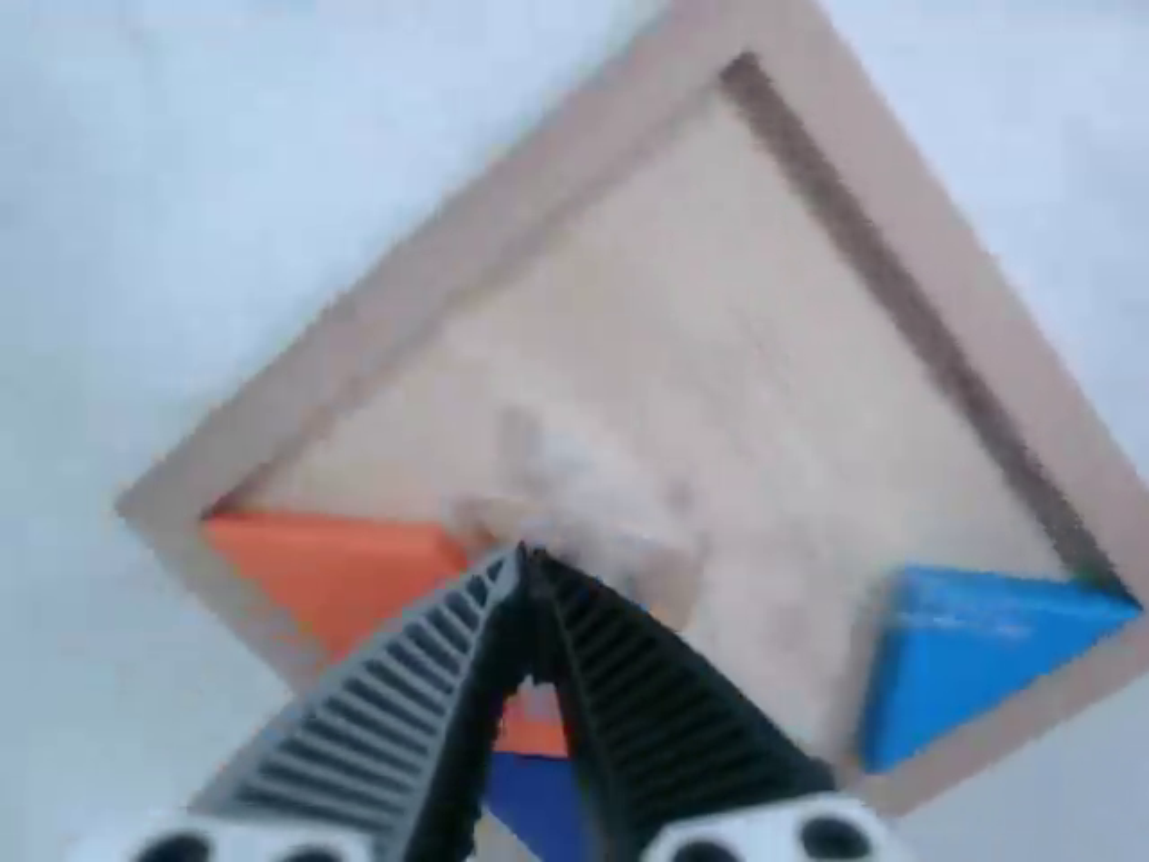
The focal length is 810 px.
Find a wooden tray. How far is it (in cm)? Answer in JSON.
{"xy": [715, 282], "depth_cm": 12.0}
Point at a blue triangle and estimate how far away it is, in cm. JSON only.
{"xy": [972, 636], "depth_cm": 12.9}
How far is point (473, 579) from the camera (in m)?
0.116
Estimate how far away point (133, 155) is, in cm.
11.7
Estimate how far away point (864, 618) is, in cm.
13.4
